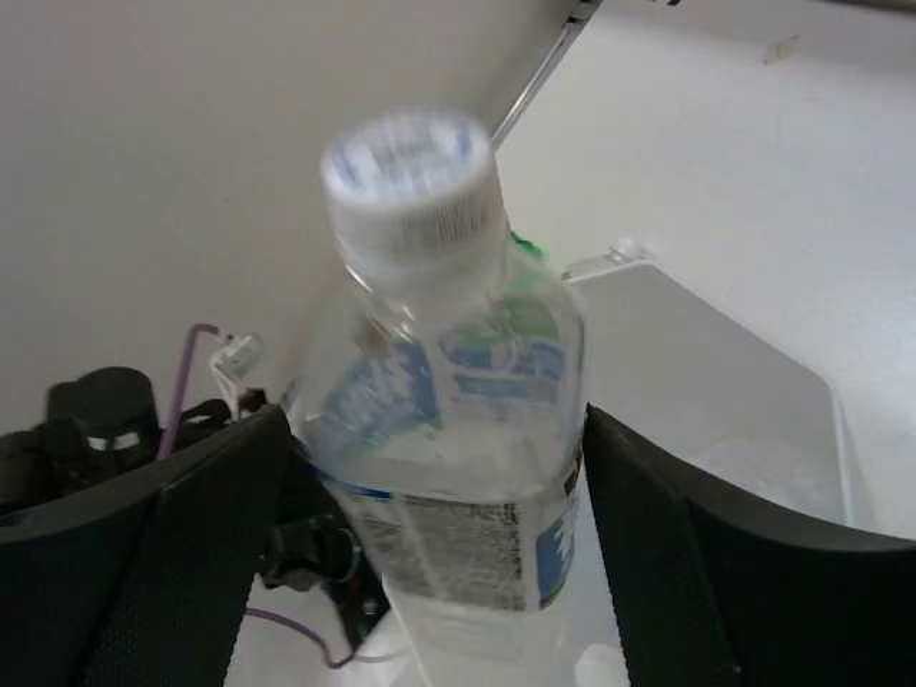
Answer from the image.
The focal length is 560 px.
Operator: How much farther forward along the gripper's axis is the bin located at 743,402 than the fingertips?
A. 3.6 cm
B. 1.9 cm
Robot: A
Operator: Should the end effector go left or right so it's aligned with the bin located at 743,402?
A. left
B. right
Robot: B
